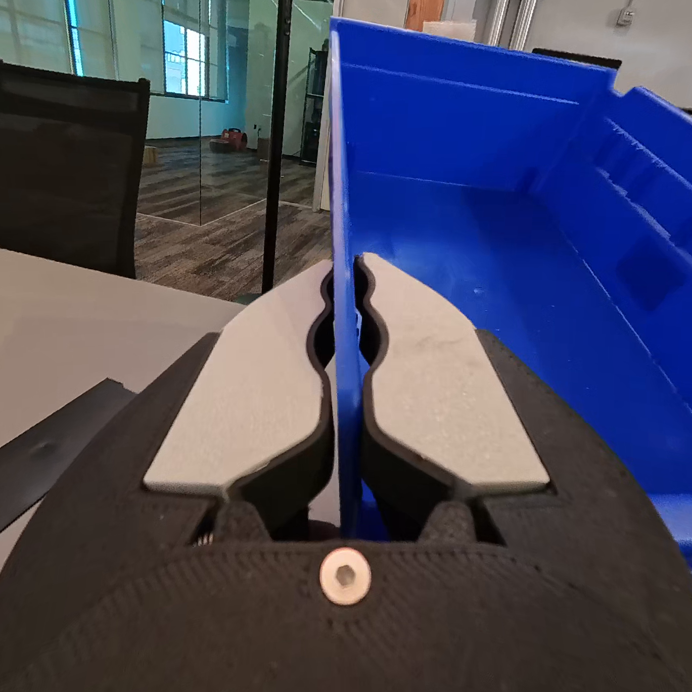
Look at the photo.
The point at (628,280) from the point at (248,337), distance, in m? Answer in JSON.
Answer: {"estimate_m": 0.255}
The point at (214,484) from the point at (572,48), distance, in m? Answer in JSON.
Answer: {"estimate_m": 4.837}
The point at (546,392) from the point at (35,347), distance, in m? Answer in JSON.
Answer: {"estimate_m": 0.584}
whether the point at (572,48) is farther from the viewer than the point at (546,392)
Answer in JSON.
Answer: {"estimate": true}
